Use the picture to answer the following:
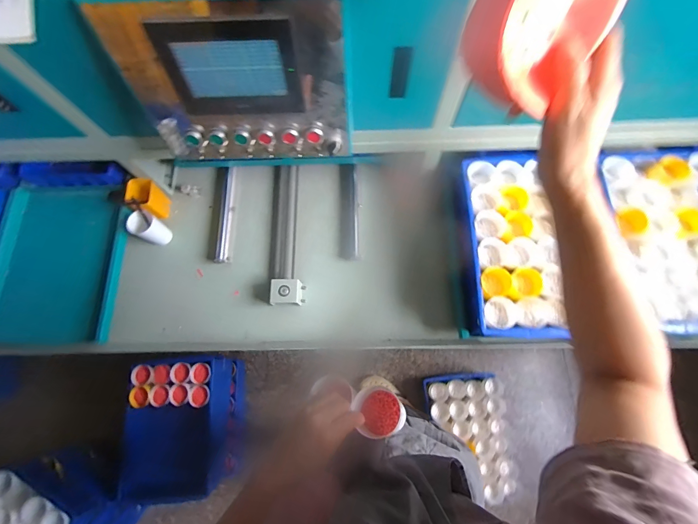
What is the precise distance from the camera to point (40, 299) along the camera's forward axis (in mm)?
922

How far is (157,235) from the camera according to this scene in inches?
35.13

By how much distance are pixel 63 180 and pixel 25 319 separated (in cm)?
38.6

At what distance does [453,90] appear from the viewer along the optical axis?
62.7 cm

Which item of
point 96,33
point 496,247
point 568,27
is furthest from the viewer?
point 496,247

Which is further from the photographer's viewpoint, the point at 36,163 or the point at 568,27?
the point at 36,163

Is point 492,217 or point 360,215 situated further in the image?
point 360,215

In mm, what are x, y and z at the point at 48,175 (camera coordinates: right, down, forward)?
(-816, -234, 927)

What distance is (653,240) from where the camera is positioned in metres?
0.753

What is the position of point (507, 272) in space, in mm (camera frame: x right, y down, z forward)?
(335, 23, 715)

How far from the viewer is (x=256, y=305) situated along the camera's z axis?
88.8cm

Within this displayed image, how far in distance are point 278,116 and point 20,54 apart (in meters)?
0.415

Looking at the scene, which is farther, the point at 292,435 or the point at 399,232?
the point at 399,232

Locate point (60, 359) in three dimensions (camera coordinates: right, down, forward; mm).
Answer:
(-1245, 423, 1469)

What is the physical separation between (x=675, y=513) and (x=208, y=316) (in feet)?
2.906

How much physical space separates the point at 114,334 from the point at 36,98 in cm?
53.4

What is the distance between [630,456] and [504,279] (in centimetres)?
51.2

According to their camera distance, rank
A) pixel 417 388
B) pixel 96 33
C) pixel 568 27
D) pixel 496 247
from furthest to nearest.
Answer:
1. pixel 417 388
2. pixel 496 247
3. pixel 96 33
4. pixel 568 27

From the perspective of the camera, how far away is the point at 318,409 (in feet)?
1.380

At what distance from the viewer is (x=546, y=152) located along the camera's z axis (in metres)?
0.295

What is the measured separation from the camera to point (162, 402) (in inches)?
43.72

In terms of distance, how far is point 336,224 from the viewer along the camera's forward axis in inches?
36.64

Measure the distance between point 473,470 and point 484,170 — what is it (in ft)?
2.003
